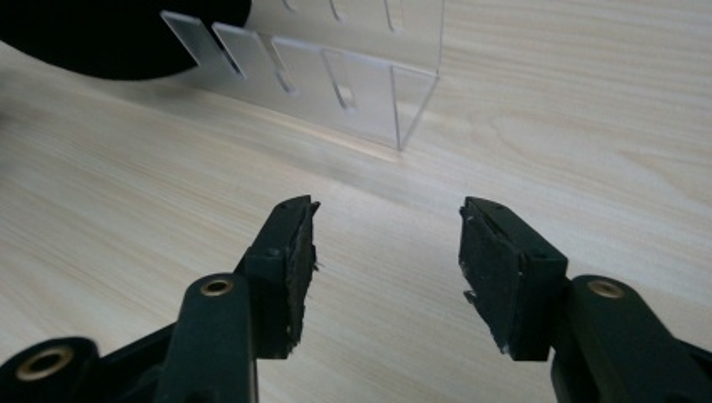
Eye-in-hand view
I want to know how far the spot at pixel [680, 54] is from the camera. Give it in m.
0.219 meters.
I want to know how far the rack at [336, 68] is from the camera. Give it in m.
0.179 meters.
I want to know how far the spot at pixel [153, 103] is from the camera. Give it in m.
0.272 meters.
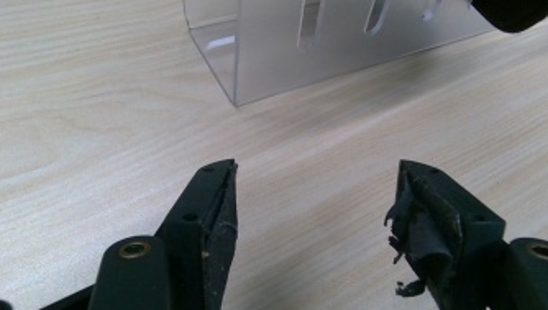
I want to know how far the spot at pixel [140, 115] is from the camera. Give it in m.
0.172 meters.
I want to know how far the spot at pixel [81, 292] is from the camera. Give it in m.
0.068 meters.
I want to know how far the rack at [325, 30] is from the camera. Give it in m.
0.168 meters.
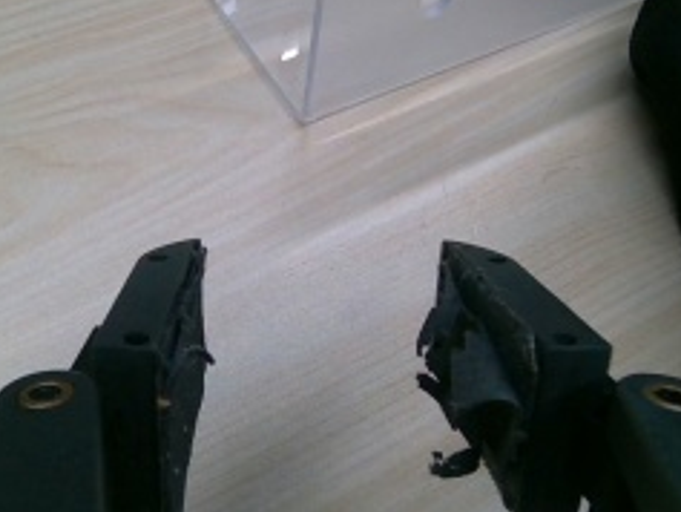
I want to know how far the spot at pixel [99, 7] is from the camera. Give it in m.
0.198 meters.
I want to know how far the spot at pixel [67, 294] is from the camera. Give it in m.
0.147 meters.
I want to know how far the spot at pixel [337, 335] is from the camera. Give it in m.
0.151 meters.
